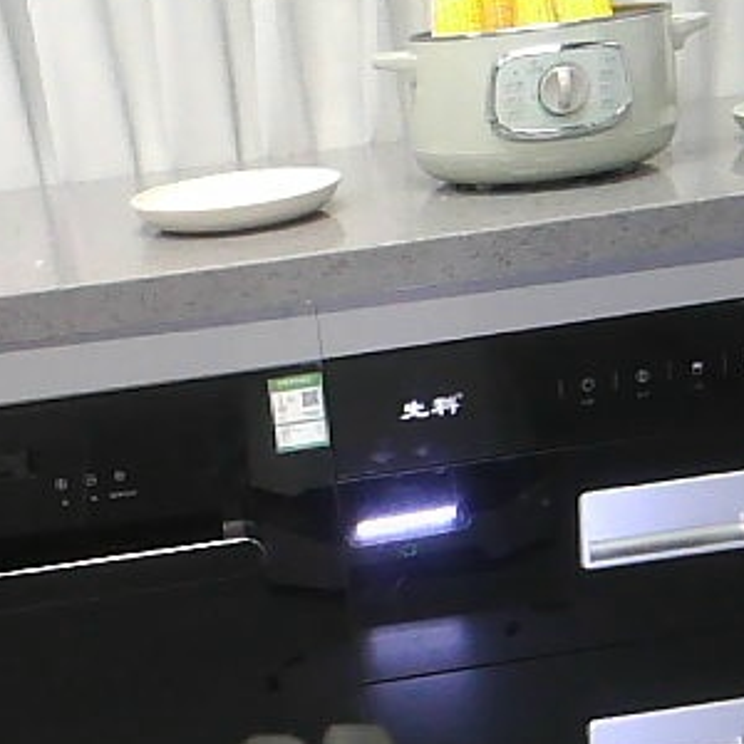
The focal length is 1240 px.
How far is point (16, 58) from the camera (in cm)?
149.6
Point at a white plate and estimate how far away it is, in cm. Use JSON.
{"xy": [256, 209], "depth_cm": 105.7}
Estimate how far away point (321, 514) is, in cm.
106.2
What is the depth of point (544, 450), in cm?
105.9
